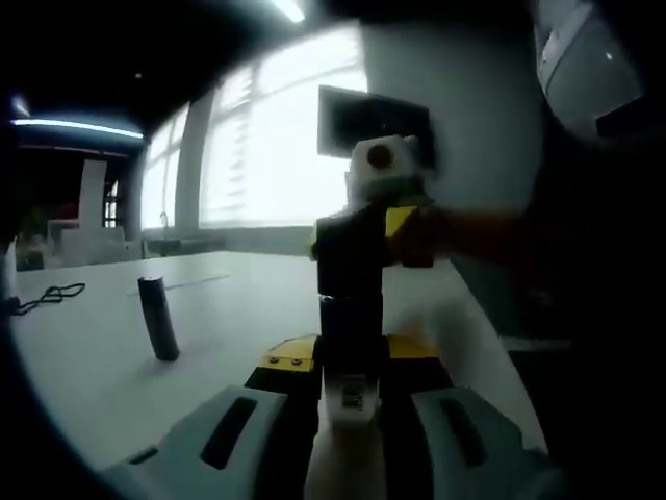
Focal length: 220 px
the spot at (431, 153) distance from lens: 104.3 centimetres
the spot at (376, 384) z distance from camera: 9.4 centimetres
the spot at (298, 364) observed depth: 8.3 centimetres
